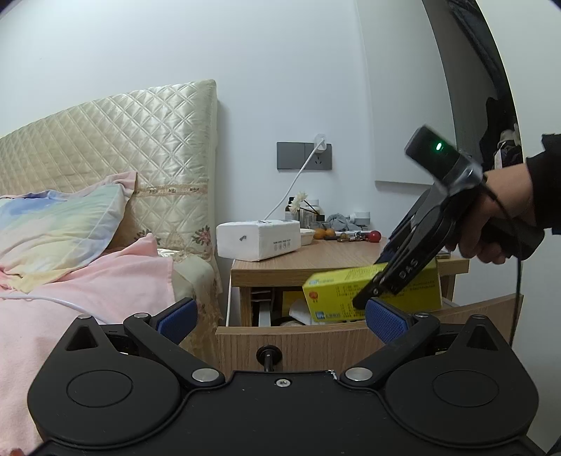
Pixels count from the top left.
The z-distance from the camera to the spot at <396, 116> is 75.4 cm.
Between the spot at <219, 65> and the spot at <258, 279>, the one more in the foreground is the spot at <258, 279>.
Comparing the spot at <364, 261> with the spot at <258, 138>, the nearer to the camera is the spot at <364, 261>.
